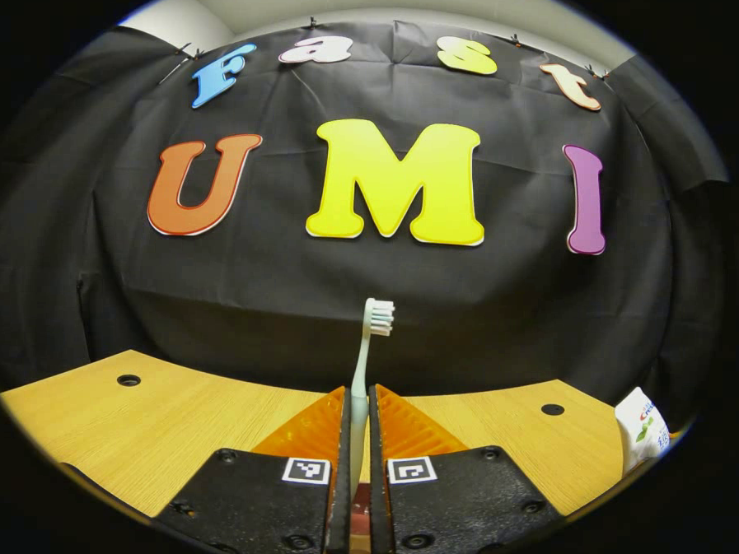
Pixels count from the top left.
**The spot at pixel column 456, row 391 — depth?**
Close to 47.3 centimetres.

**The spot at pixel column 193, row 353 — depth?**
Close to 44.0 centimetres.

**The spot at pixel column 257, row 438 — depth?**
Close to 26.3 centimetres.

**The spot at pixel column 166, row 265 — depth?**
Close to 43.8 centimetres.

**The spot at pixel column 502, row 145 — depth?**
Close to 47.7 centimetres.

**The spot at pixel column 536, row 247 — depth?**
Close to 46.4 centimetres.

